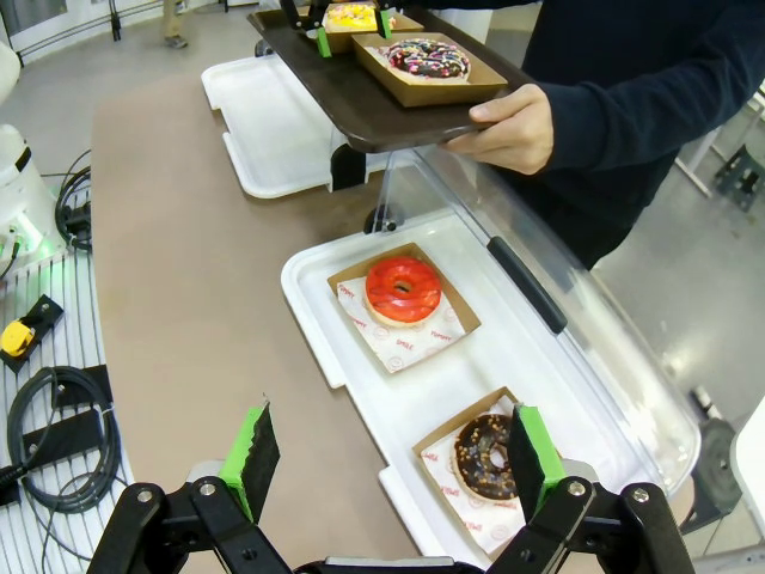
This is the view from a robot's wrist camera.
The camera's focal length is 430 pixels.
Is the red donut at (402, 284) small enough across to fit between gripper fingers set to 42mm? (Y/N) N
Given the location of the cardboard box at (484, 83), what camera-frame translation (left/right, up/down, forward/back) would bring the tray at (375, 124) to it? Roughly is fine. 114mm to the right, 69mm up, 39mm forward
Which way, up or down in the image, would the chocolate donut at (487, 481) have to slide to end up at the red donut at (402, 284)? up
